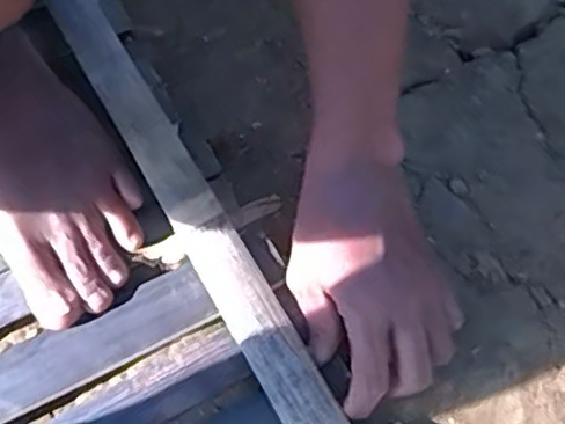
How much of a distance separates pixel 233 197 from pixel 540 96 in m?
0.23

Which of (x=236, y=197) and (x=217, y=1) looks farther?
(x=217, y=1)

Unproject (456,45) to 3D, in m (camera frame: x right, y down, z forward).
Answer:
(0.130, -0.124, 0.553)

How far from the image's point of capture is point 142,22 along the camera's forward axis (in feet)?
1.84

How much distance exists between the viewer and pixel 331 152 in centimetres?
40.6

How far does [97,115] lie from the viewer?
19.46 inches

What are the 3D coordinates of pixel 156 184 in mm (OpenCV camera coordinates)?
(-79, -17, 474)

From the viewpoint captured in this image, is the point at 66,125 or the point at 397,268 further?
the point at 66,125

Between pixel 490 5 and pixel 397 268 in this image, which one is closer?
pixel 397 268

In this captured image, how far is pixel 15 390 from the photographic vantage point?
1.443ft

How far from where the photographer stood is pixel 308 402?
0.42m

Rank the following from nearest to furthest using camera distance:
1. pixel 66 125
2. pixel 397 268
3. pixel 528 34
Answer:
pixel 397 268
pixel 66 125
pixel 528 34

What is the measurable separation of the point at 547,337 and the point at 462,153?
134mm

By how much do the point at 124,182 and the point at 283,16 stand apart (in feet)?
0.60

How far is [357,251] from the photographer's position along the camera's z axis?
1.332ft

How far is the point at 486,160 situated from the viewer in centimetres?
50.6

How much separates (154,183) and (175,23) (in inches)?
5.95

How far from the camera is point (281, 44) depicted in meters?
0.55

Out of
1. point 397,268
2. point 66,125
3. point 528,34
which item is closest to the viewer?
point 397,268

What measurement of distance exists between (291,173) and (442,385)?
169mm

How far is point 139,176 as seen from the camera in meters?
0.48

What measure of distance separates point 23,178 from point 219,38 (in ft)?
0.61

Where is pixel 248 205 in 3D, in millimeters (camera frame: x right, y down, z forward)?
(-22, -4, 490)
